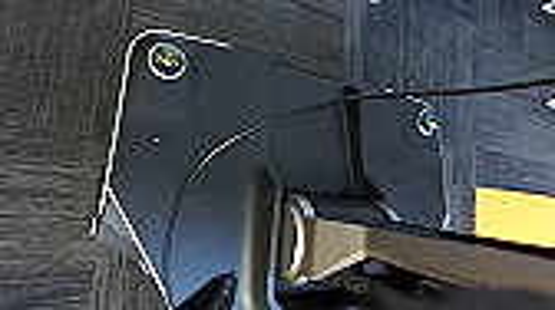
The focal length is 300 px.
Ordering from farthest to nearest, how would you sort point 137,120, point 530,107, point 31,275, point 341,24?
point 530,107, point 341,24, point 31,275, point 137,120

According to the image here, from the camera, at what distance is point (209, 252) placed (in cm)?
40.8

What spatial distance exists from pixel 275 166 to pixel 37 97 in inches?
19.59

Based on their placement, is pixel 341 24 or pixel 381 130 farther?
pixel 341 24

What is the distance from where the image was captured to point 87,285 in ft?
1.972

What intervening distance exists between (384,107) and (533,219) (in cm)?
108.5

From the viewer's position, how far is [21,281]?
1.829ft

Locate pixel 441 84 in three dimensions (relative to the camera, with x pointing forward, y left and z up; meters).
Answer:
(1.090, -0.619, 0.293)

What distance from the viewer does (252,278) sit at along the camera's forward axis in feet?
1.364

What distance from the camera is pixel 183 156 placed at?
41.9cm

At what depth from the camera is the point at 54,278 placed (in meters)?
0.579

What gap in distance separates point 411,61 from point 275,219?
89.8cm

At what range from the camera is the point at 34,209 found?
572 mm

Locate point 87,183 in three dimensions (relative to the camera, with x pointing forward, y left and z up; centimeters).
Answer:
(61.1, 38.5, -4.1)

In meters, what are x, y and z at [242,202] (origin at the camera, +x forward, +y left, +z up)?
(0.442, 0.046, -0.059)

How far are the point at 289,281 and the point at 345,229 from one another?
0.130 metres

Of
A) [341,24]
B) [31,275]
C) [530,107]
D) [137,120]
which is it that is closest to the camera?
[137,120]

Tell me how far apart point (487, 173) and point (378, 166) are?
2.800 ft

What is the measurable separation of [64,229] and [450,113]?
122.3 cm

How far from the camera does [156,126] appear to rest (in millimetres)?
411

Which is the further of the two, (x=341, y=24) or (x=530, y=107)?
(x=530, y=107)

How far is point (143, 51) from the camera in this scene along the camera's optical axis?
16.50 inches
